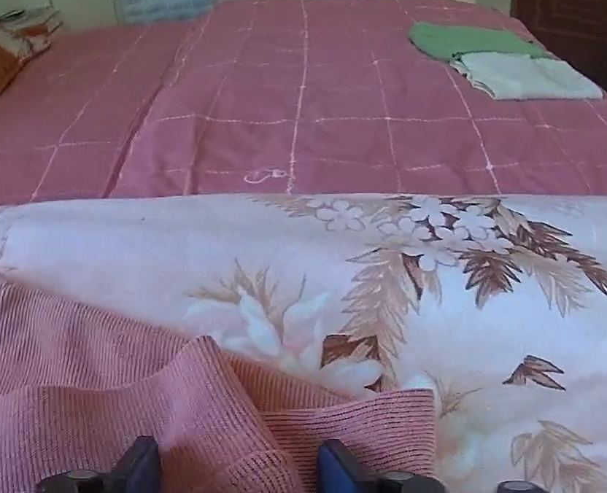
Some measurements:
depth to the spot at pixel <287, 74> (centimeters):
109.2
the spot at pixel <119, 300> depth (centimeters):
21.9
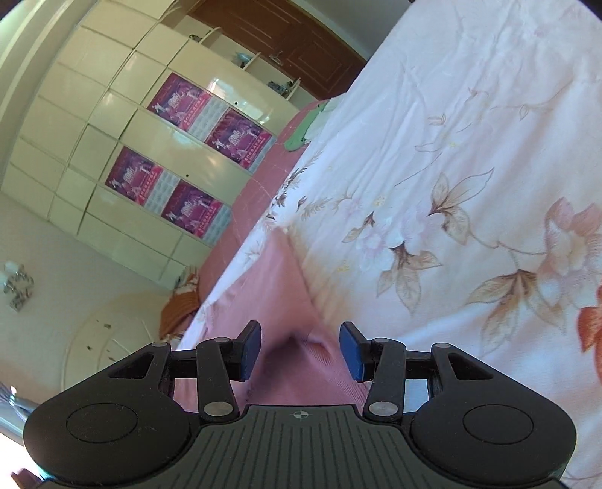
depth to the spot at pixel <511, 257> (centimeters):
11.4
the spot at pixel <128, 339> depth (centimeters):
159.5
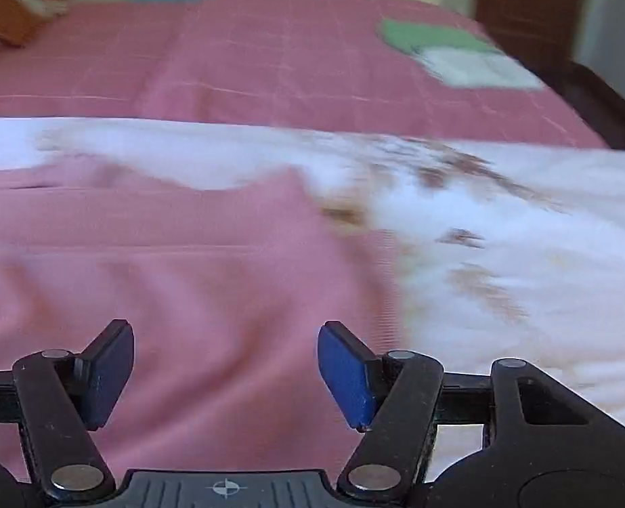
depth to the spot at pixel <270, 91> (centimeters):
98.6
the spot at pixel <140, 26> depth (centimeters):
145.4
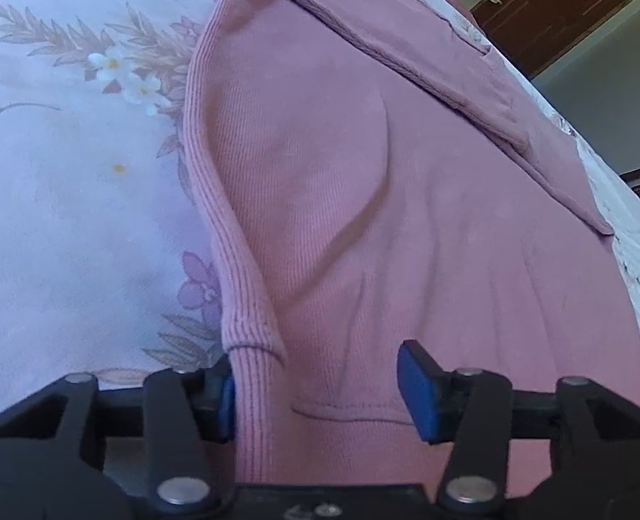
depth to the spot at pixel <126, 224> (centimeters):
15.1
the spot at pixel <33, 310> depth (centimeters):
12.0
